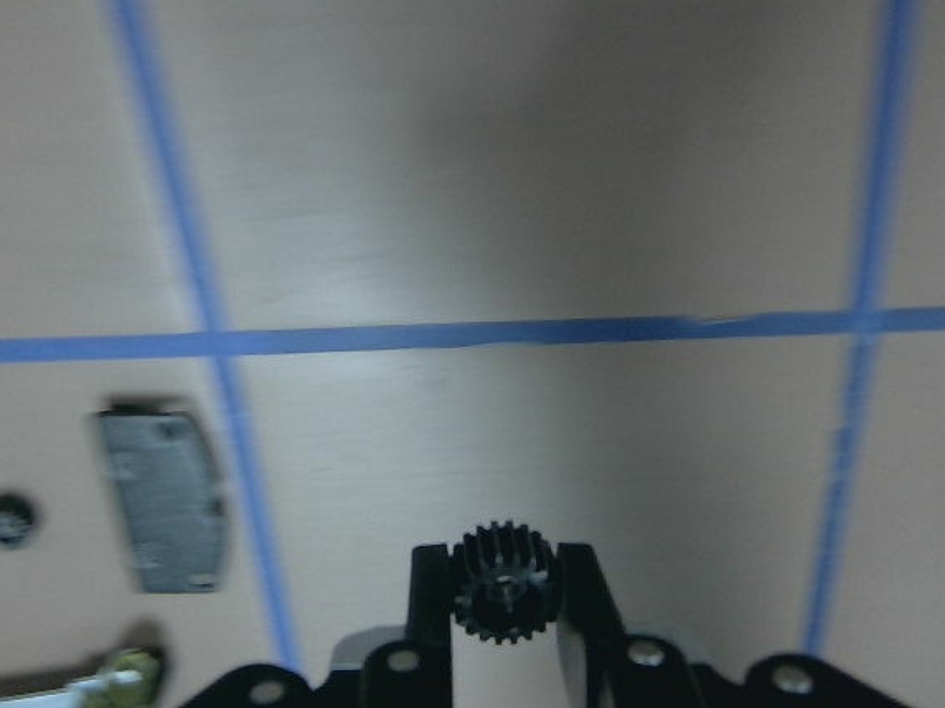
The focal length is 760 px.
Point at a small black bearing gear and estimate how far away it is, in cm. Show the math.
Position in the image: (507, 570)
Edge pixels: (503, 525), (508, 639)
Apparent size = √((508 - 503)² + (639 - 525)²) = 114 px
True size ≈ 2.1 cm
Distance from the camera = focal length · true size / apparent size = 760 · 2.1 / 114 = 14.0 cm
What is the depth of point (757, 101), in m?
0.251
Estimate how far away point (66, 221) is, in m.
0.263
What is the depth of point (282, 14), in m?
0.238
